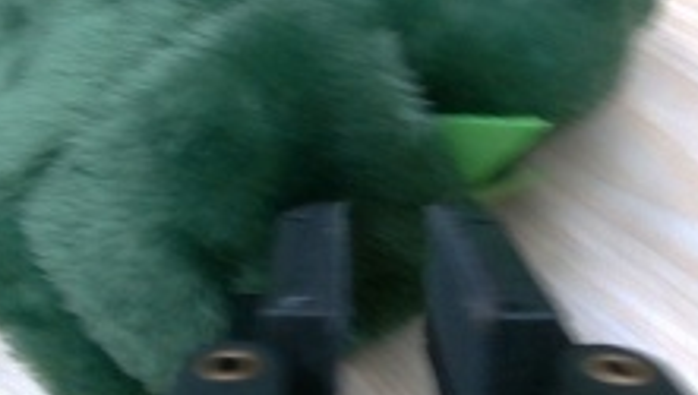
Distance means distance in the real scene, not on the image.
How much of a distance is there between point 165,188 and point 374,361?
59mm

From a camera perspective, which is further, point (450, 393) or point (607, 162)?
point (607, 162)

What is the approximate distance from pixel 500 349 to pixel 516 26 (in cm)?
7.0

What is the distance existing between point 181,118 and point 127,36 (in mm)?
21

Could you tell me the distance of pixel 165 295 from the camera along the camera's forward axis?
0.305 ft

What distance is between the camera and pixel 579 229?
0.154 m

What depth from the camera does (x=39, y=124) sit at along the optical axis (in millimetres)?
114

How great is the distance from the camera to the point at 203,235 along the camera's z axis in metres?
0.094

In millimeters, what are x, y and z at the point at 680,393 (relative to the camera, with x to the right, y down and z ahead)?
(31, 18, 66)

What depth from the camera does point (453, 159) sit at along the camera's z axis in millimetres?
100

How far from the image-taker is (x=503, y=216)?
158mm

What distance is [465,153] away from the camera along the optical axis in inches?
4.07

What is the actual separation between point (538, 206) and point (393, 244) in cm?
6.4

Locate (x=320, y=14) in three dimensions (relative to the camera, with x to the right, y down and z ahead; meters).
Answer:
(-0.005, -0.029, 0.110)

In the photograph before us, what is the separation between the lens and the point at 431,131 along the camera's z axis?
0.328ft

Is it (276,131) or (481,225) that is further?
(276,131)
